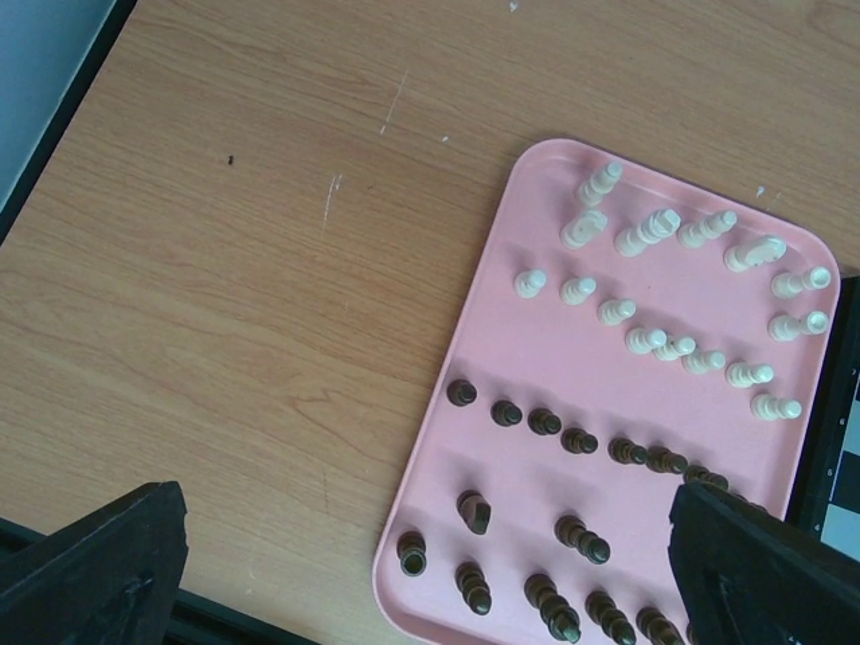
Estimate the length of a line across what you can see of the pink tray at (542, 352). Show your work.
Physical size ≈ 22.2 cm
Opposite edges: (442, 370), (789, 494)
Size in the image = √((789 − 442)² + (494 − 370)²) = 368 px
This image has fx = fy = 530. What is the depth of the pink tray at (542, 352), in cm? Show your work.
Distance from the camera = focal length × physical size / size in the image = 530 × 22.2 / 368 = 32.0 cm
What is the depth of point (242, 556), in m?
0.294
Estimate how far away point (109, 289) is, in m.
0.308
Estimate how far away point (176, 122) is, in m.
0.324
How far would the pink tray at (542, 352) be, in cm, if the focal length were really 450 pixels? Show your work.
Distance from the camera = focal length × physical size / size in the image = 450 × 22.2 / 368 = 27.1 cm
